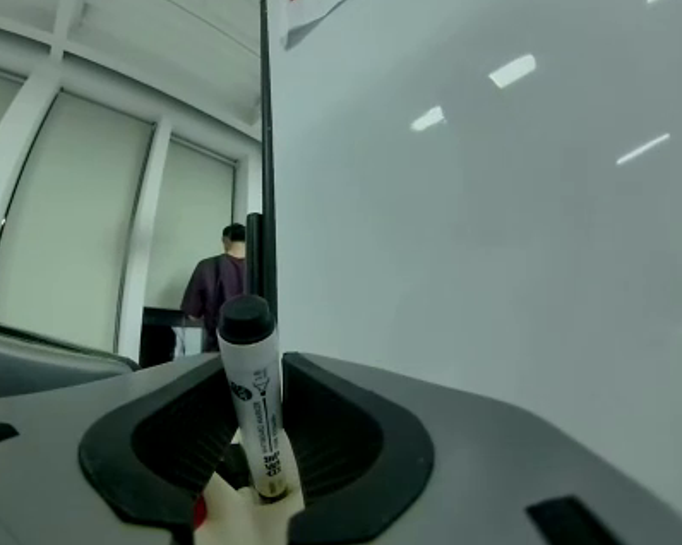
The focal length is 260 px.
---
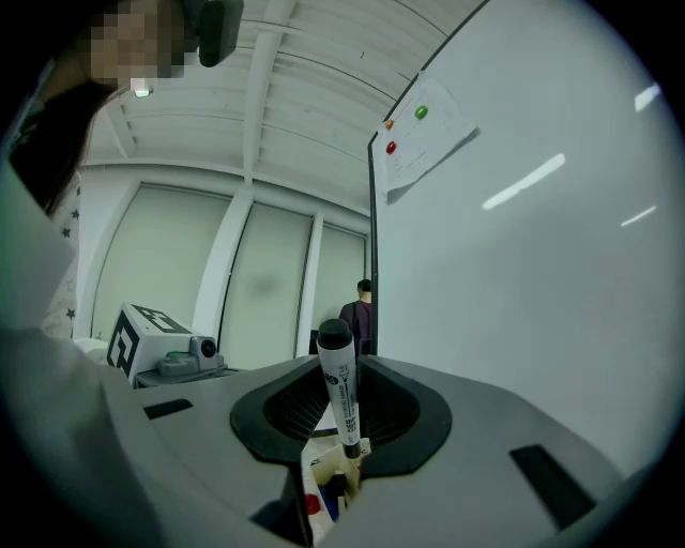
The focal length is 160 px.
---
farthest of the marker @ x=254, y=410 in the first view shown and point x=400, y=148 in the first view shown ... point x=400, y=148 in the first view shown
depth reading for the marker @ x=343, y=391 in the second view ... 8.8 cm
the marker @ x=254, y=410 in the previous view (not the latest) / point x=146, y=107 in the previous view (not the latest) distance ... 212.4 cm
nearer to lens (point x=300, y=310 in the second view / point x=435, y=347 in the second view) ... point x=435, y=347 in the second view
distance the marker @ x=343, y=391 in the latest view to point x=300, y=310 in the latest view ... 175.0 cm
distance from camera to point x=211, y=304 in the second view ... 124.2 cm
